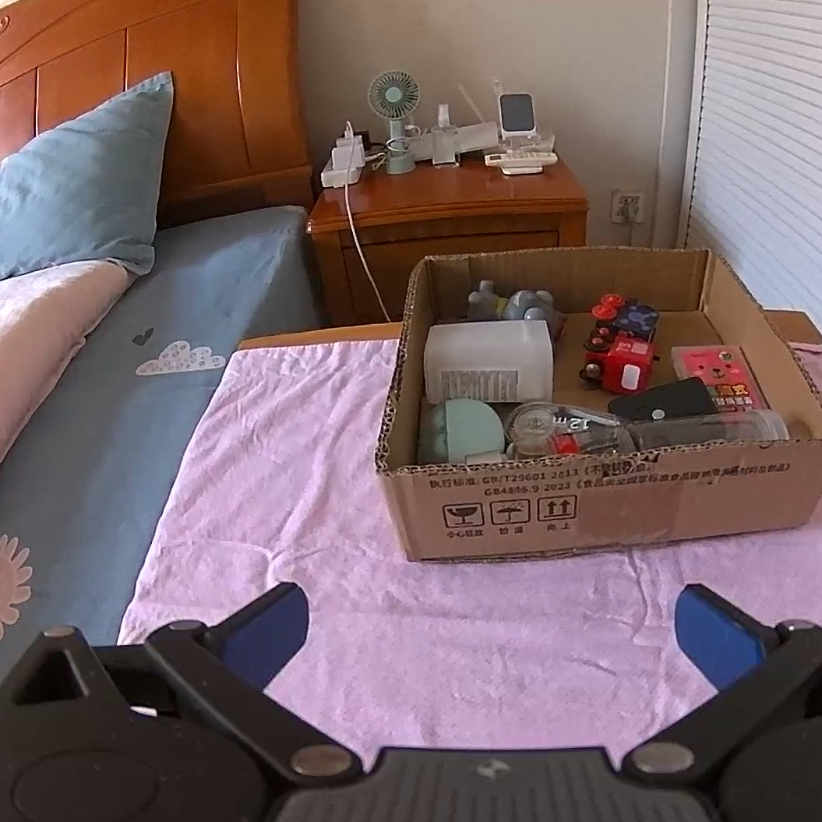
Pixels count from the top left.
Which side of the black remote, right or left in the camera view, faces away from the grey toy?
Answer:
right
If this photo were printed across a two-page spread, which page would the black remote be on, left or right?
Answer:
right
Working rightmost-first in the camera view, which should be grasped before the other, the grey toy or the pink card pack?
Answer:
the pink card pack
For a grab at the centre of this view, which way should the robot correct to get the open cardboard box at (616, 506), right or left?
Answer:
right
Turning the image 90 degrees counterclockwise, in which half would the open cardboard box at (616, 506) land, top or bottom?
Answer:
top
